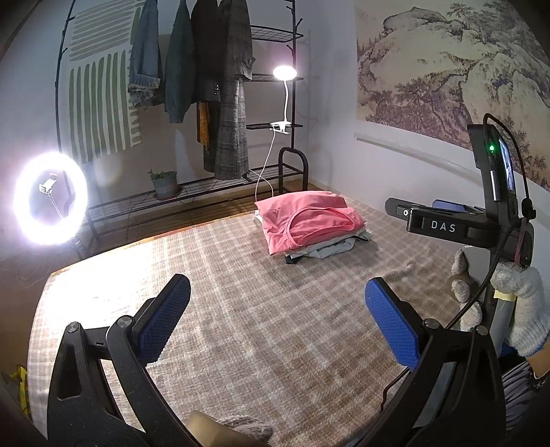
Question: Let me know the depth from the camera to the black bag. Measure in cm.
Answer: Not in this picture

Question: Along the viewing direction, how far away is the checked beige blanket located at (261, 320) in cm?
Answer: 34.5

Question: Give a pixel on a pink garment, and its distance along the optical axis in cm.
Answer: (309, 220), 52.2 cm

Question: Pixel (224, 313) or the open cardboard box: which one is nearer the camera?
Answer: Not in this picture

